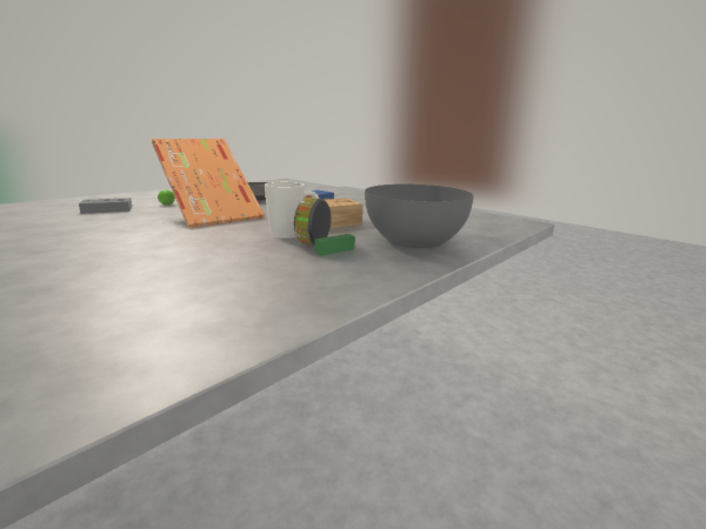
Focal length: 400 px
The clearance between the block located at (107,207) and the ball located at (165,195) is 6 centimeters.
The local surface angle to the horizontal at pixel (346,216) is 90°.
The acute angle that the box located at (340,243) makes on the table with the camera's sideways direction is 35°.
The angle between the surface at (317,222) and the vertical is 0°.
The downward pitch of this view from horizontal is 19°.
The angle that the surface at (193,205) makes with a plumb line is 52°.
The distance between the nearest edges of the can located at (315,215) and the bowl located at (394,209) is 7 centimeters.
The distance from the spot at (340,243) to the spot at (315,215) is 7 centimeters.
